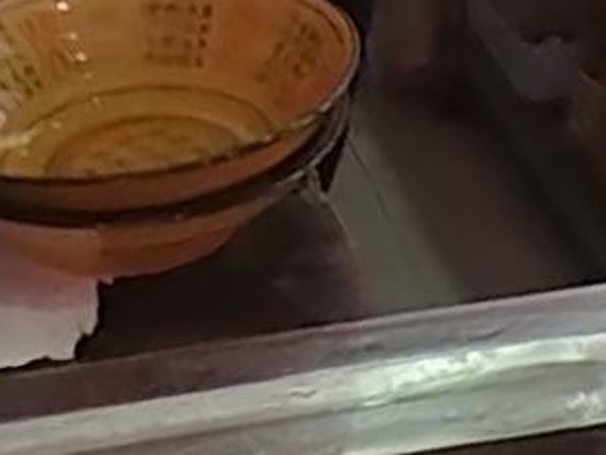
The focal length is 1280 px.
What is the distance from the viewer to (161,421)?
487 mm

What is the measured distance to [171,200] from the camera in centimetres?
49.1

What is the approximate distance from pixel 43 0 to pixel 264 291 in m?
0.19

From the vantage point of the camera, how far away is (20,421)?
485 mm

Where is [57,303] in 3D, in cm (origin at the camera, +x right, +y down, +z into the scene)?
(-10.2, 3.2, 53.9)

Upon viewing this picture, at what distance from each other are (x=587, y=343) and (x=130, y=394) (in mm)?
189

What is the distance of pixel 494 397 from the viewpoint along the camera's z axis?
0.51 m

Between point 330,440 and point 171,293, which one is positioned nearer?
point 330,440

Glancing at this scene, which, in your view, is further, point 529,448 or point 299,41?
point 299,41

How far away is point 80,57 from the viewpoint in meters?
0.63

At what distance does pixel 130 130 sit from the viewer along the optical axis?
60.8cm

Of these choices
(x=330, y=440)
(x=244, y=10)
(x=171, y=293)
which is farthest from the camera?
(x=244, y=10)

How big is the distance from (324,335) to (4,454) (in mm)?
135

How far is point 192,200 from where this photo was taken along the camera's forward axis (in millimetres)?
496

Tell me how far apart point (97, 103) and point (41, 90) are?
0.090 ft

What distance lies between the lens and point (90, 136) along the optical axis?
0.60 m

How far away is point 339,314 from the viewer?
1.787 ft

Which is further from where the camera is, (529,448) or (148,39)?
(148,39)

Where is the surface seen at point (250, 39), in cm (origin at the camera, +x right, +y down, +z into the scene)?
(-2.5, -8.9, 61.3)

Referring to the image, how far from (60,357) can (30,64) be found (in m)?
0.16

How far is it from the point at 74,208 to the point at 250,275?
9.5 centimetres

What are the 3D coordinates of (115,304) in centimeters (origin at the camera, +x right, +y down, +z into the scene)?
(-7.9, 3.3, 54.0)

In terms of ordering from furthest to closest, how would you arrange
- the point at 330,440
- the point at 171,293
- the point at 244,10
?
the point at 244,10
the point at 171,293
the point at 330,440
